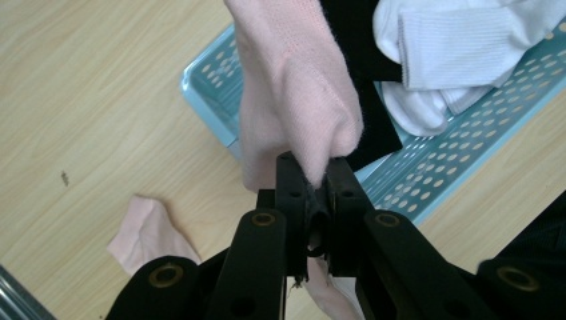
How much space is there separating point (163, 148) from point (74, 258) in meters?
0.150

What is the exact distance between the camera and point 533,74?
0.857 feet

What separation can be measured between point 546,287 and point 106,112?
1.140 feet

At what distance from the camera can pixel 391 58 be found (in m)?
0.277

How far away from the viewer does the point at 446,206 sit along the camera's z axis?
1.027 feet

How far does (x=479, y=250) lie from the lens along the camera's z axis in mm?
315

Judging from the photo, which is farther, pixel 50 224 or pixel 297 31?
pixel 50 224

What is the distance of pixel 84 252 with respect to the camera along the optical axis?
0.304 meters

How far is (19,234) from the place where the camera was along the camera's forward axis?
302 mm

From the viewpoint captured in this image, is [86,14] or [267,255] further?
[86,14]

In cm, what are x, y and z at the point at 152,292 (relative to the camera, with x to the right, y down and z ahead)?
(-2.4, 2.4, 5.3)

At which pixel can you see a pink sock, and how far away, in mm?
(294,100), 95 mm

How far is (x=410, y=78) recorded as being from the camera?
0.887 feet

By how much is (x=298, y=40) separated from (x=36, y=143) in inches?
13.09

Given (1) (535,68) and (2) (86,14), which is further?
(2) (86,14)

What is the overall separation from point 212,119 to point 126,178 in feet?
0.484

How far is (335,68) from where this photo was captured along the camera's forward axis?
101 mm

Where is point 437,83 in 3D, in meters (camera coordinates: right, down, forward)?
(0.152, -0.076, 0.284)
